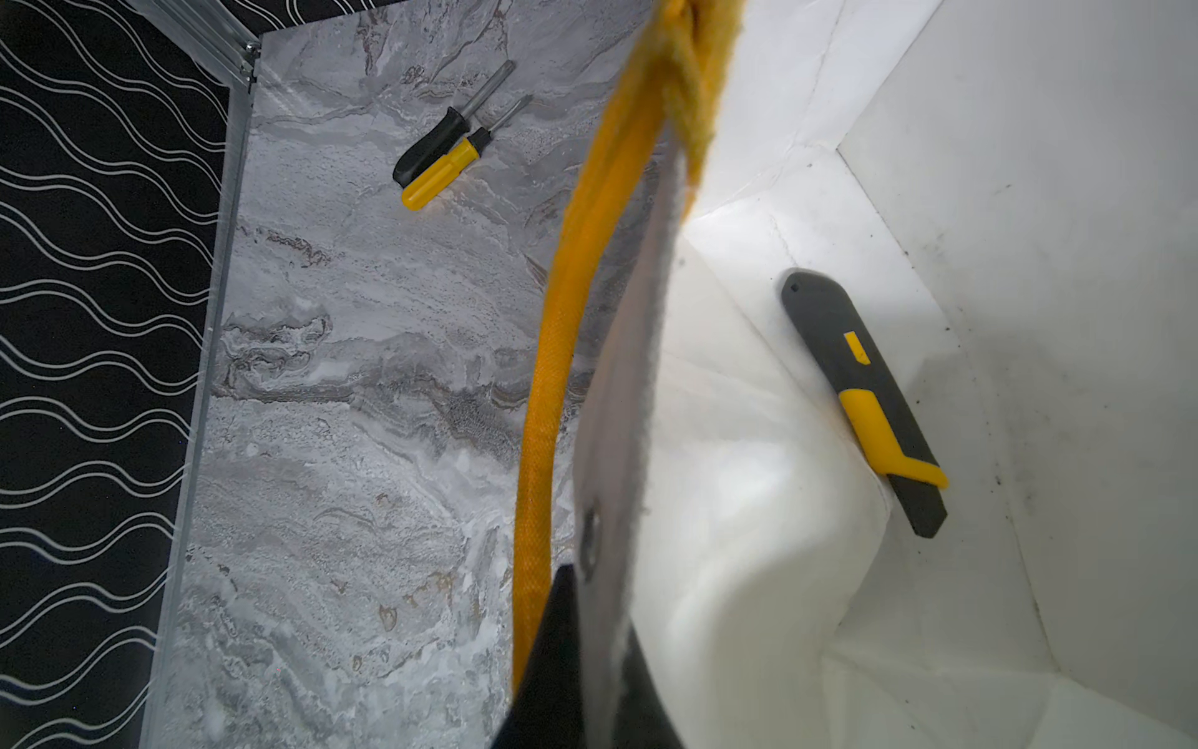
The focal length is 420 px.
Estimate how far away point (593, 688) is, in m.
0.06
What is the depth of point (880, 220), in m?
0.27
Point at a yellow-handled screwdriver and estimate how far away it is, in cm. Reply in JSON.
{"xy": [447, 167], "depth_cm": 35.1}
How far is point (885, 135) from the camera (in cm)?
23.7
